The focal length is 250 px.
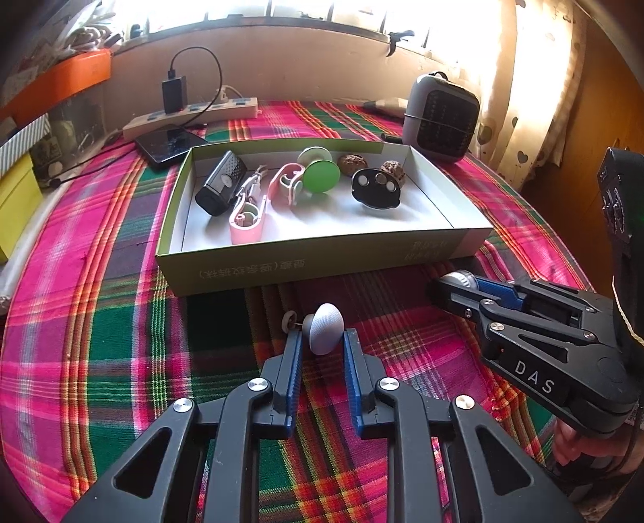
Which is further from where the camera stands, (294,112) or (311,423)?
(294,112)

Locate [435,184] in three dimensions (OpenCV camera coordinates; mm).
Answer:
(119, -93, 228)

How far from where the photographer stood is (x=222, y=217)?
0.180 meters

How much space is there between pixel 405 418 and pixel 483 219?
18.5 centimetres

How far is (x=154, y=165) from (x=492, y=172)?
0.571m

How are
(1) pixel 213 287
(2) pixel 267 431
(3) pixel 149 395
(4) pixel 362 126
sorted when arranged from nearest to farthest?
1. (2) pixel 267 431
2. (3) pixel 149 395
3. (1) pixel 213 287
4. (4) pixel 362 126

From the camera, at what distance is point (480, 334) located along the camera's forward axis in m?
0.099

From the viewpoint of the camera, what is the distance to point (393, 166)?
21.9 centimetres

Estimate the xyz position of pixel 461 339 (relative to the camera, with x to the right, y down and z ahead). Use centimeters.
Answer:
(9.3, 4.4, 14.2)

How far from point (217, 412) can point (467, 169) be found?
0.460 meters

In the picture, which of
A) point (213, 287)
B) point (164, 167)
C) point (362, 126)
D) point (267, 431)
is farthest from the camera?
point (362, 126)

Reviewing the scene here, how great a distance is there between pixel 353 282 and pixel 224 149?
173mm

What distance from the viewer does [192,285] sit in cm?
12.8

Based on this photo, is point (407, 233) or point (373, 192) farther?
point (373, 192)

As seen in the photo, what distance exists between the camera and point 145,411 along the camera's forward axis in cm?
8.9

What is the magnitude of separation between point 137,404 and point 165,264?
3.08 inches

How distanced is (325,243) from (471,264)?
0.464 feet

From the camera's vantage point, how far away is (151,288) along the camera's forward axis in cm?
13.5

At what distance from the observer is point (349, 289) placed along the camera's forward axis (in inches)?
6.15

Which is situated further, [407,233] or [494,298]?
[407,233]

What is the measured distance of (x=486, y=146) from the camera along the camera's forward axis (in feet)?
1.389

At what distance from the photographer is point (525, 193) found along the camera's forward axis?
725 mm

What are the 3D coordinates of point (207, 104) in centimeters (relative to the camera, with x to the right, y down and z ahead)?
(-20.6, -30.4, 33.5)
